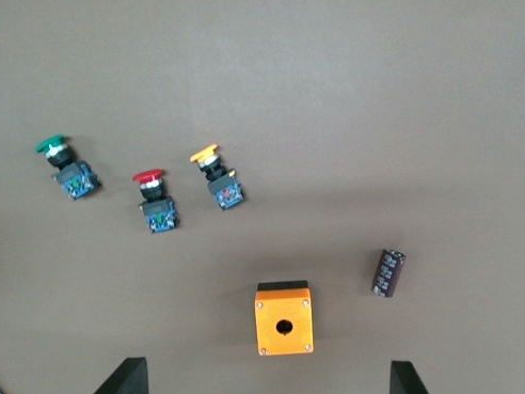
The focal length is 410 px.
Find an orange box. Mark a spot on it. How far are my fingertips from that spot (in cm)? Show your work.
Where the fingertips would meet: at (273, 370), depth ≈ 16.4 cm
Orange box: at (282, 301), depth ≈ 52.8 cm
Ahead = object depth - fingertip depth = 52.8 - 16.4 = 36.4 cm
Right of the fingertips ≈ -1.2 cm
Down from the fingertips ≈ 4.4 cm
Total distance = √(ahead² + right² + down²) = √(36.4² + (-1.2)² + 4.4²) = 36.7 cm
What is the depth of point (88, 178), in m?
0.523
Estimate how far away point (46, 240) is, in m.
0.560
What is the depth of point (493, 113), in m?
0.543
